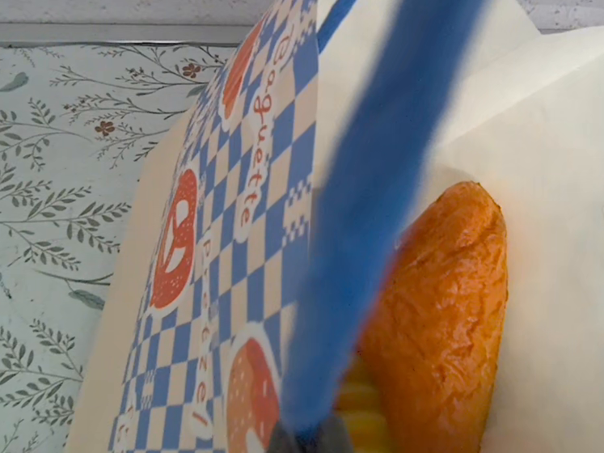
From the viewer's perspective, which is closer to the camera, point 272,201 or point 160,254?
point 272,201

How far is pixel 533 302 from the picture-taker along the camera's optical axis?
265 mm

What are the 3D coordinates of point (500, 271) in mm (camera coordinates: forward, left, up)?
(270, -97, -19)

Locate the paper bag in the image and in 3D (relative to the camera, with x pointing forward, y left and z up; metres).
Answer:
(591, 263), at (0.249, -0.132, -0.014)

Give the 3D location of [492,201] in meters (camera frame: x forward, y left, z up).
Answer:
(0.278, -0.097, 0.014)

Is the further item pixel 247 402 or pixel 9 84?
pixel 9 84

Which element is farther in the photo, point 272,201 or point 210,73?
point 210,73

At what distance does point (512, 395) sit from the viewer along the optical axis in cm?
26.2

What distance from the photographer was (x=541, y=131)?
0.863ft

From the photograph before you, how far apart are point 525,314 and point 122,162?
1.087 feet

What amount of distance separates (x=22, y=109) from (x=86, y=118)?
0.178ft

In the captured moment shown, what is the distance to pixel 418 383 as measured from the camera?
265 mm

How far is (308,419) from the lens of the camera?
0.10 metres

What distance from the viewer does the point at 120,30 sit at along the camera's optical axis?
0.51m

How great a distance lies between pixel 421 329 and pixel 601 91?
0.442 feet

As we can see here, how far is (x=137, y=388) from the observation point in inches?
7.58

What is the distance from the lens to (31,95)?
47.0cm

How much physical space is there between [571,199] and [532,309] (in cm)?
5.3
